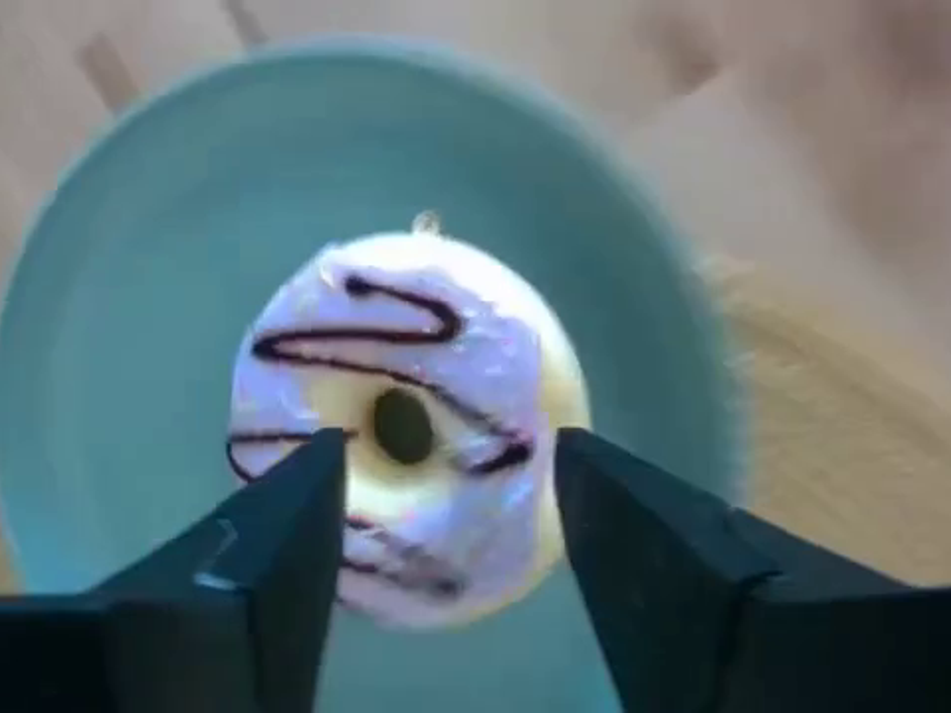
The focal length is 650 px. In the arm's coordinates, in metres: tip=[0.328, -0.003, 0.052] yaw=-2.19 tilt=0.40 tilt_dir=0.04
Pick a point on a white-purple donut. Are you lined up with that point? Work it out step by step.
White-purple donut: at (403, 426)
Where the gripper would land: (472, 458)
Error right in the picture ≈ -0.013 m
Error up in the picture ≈ 0.005 m
Picture right, in the arm's axes = (cos(yaw), sin(yaw)) = (cos(-2.19), sin(-2.19)) = (-0.580, -0.814)
Picture up, in the arm's axes = (-sin(yaw), cos(yaw)) = (0.814, -0.580)
Move = error right × picture right + error up × picture up = -0.013 × (-0.580, -0.814) + 0.005 × (0.814, -0.580) = (0.012, 0.008) m
Target = tip + move = (0.328, -0.003) + (0.012, 0.008) = (0.340, 0.005) m
Length of the move = √(0.012² + 0.008²) = 0.014 m
Lined up (within 0.02 m)? 0.014 < 0.02, so yes
